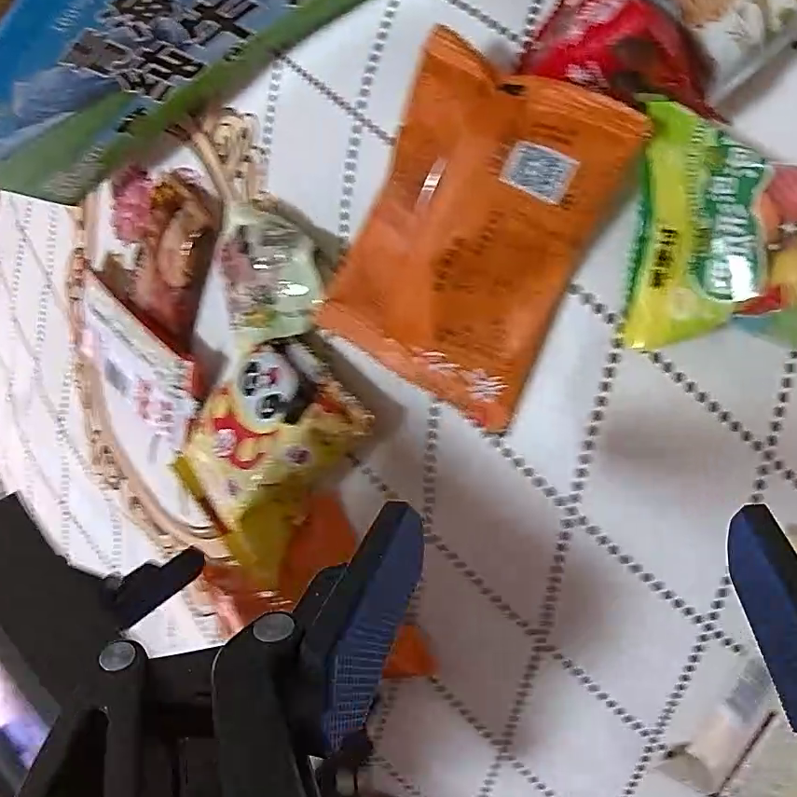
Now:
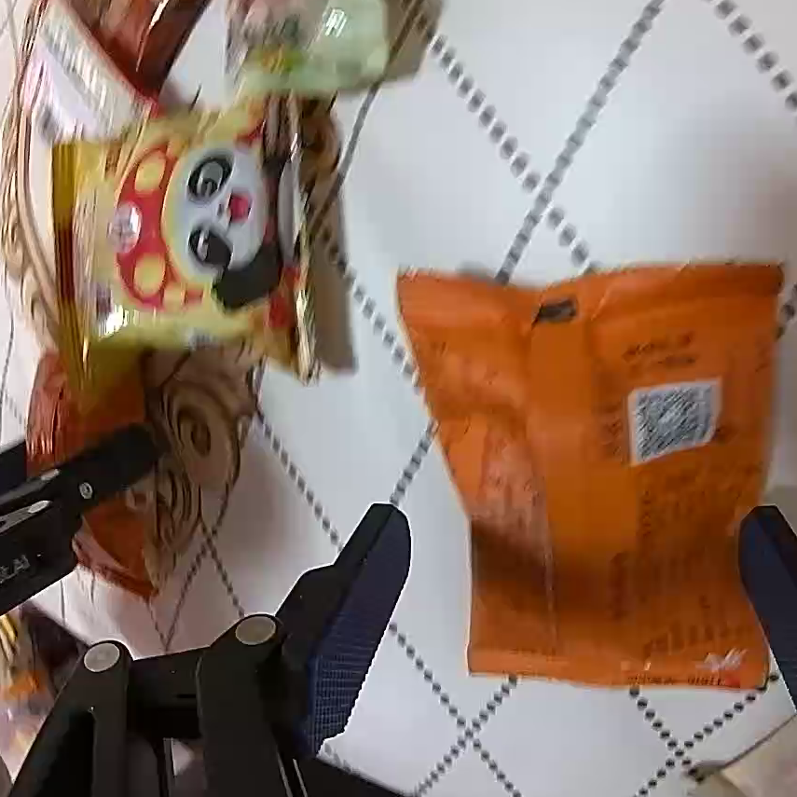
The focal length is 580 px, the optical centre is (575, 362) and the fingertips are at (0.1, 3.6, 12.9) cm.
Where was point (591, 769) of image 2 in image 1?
[597, 764]
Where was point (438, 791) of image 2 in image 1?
out of view
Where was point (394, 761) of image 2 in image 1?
[452, 784]
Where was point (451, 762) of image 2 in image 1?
[495, 776]
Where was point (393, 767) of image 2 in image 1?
[453, 791]
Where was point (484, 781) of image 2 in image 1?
[515, 785]
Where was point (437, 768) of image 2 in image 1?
[485, 784]
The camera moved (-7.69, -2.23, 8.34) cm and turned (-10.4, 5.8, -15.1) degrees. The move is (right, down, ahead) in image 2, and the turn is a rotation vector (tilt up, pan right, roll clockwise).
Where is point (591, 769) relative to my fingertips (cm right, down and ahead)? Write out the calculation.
In image 1: (597, 764)
Lens distortion: too large to triangulate
Depth ≈ 12.8 cm
Right of the camera ≈ 0.4 cm
Down from the camera ≈ 11.0 cm
Offset = (right, down, depth) − fingertips = (0.4, 11.0, 12.8) − (0.1, 3.6, 12.9) = (0.3, 7.4, -0.1) cm
Between the fingers? no
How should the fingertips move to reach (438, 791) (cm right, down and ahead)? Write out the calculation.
In image 1: out of view, so can't triangulate
Depth ≈ 13.9 cm
Right of the camera ≈ -4.2 cm
Down from the camera ≈ 13.3 cm
Offset = (right, down, depth) − fingertips = (-4.2, 13.3, 13.9) − (0.1, 3.6, 12.9) = (-4.3, 9.7, 1.0) cm
Between the fingers? no
